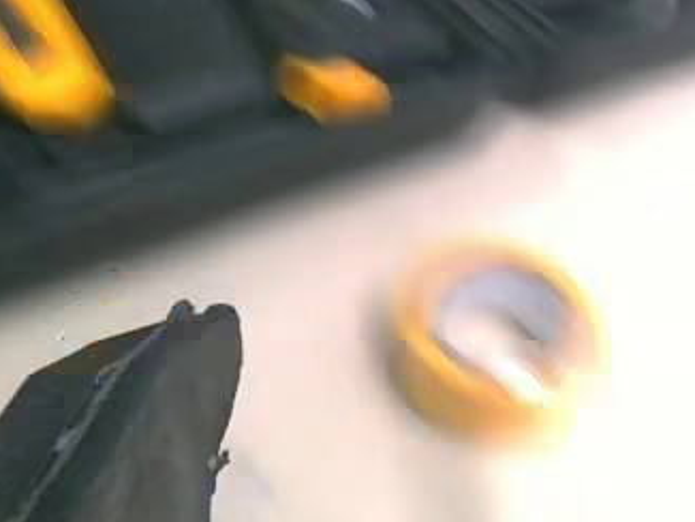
Query: need width of the tape measure at column 497, row 328
1. 6.9 cm 2. 4.9 cm
Result: 2
